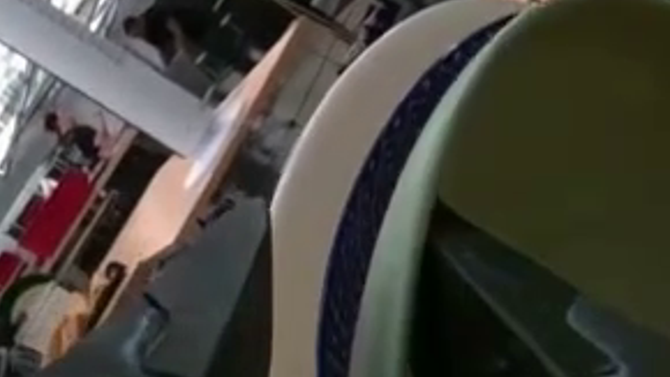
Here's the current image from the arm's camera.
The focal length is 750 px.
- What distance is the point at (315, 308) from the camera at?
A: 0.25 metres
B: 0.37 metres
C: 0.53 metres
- A
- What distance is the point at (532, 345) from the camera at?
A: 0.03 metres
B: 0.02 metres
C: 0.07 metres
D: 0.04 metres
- C
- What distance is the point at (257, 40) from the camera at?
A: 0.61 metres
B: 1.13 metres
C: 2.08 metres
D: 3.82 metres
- D
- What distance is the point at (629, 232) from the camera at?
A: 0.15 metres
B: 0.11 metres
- A
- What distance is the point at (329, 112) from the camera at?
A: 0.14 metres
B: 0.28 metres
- B
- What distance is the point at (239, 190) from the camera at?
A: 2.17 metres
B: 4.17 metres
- A
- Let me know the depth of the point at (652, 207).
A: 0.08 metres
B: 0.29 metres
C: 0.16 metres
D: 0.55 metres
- C
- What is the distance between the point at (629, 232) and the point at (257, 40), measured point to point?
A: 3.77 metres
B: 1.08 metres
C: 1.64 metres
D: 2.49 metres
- A
